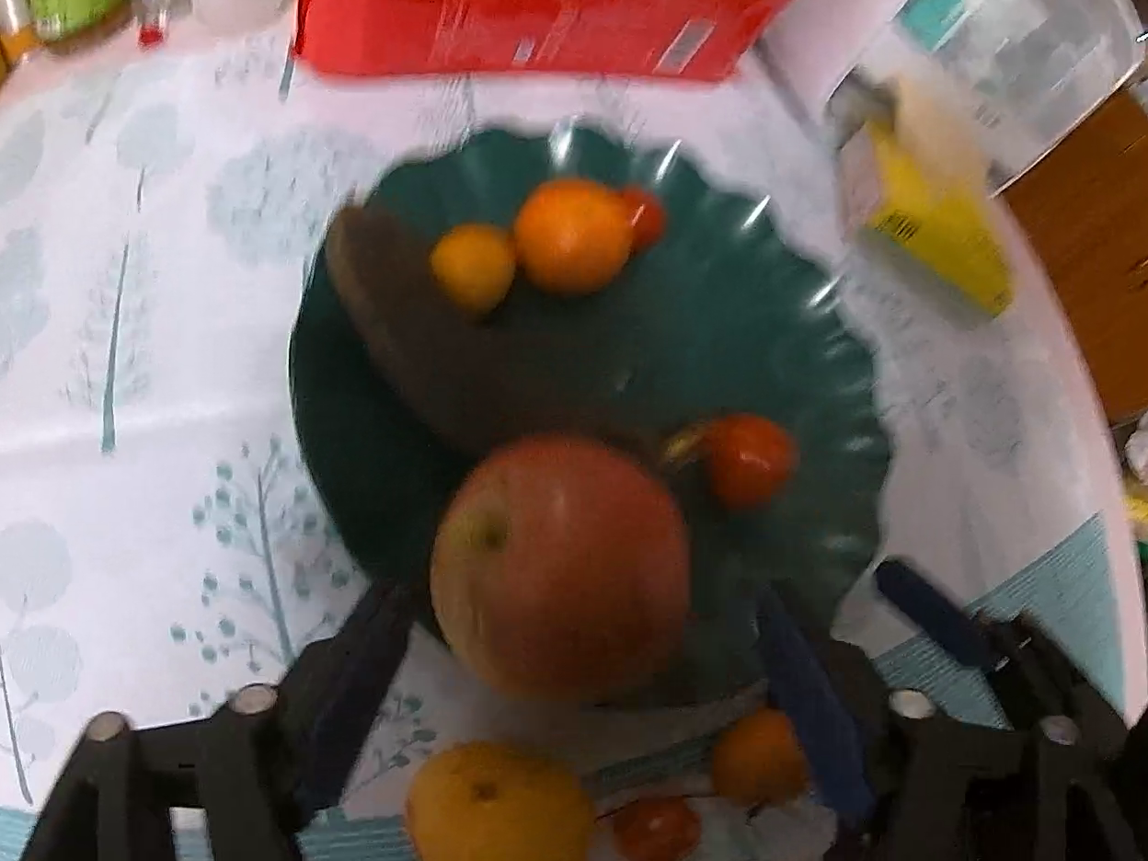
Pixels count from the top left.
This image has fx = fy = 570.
In which direction, right or left, would the yellow box at pixel x=935, y=223 travel across the frame if it were taken away from the middle?

right

Where would the yellow box at pixel x=935, y=223 land, bottom or top, once the image is given a quarter-turn clockwise?

bottom

